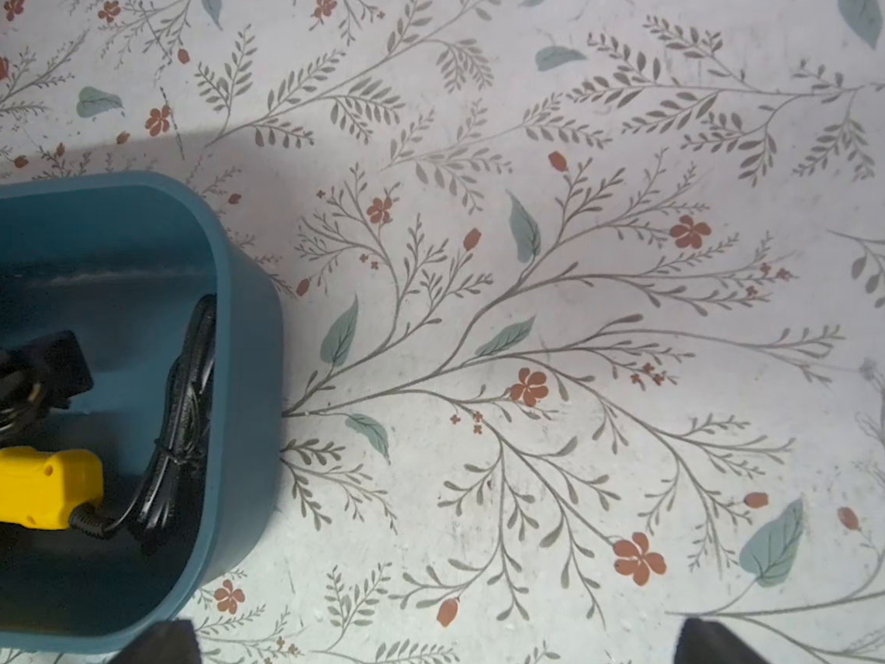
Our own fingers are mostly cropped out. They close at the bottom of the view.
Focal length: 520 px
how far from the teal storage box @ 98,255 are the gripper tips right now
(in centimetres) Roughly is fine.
27 cm
